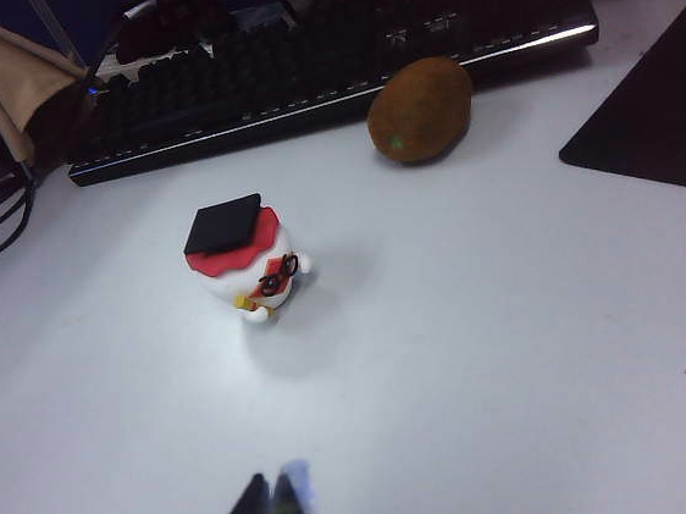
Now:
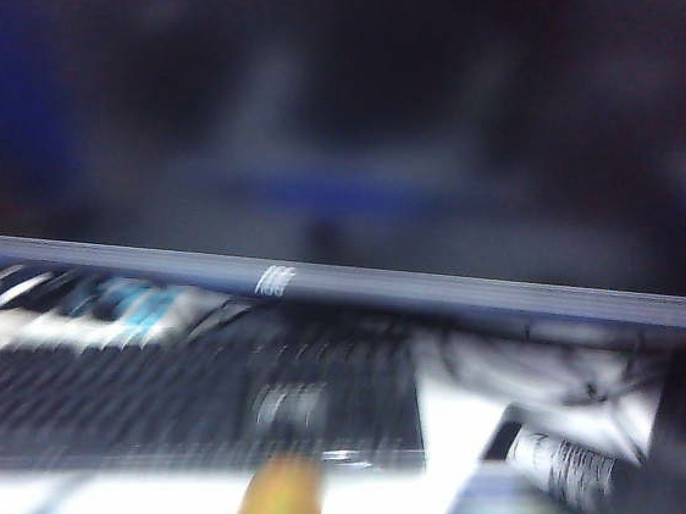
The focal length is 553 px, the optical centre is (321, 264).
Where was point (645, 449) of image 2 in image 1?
out of view
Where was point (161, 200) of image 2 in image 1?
out of view
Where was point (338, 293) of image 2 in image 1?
out of view
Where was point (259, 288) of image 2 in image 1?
out of view
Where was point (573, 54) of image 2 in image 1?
out of view
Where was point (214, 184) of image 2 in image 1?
out of view
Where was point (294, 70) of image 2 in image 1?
out of view
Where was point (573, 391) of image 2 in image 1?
out of view
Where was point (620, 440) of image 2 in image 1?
out of view
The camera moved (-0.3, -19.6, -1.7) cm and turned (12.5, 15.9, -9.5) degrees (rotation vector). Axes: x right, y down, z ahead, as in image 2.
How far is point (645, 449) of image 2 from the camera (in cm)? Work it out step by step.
Match in image 1: out of view, so can't triangulate
Depth ~ 45.2 cm
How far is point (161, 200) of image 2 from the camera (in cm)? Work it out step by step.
Match in image 1: out of view, so can't triangulate
Depth ~ 43.1 cm
